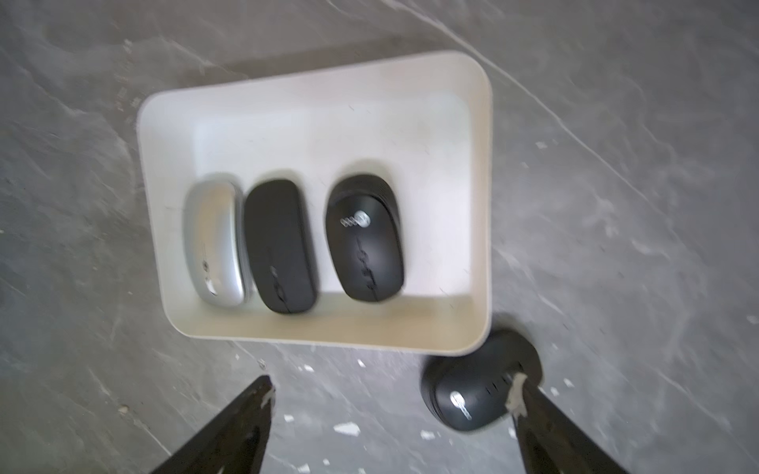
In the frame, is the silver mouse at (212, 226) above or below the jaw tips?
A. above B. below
A
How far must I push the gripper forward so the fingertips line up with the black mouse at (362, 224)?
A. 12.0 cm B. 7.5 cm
A
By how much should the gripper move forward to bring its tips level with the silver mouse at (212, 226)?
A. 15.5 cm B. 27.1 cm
A
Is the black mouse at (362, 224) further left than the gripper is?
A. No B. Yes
B
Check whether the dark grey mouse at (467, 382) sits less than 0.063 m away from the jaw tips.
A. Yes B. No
B
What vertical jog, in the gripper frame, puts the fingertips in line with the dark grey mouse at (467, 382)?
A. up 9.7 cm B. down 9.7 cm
B
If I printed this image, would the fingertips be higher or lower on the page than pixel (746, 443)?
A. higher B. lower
A
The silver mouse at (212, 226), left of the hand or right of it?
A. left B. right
A
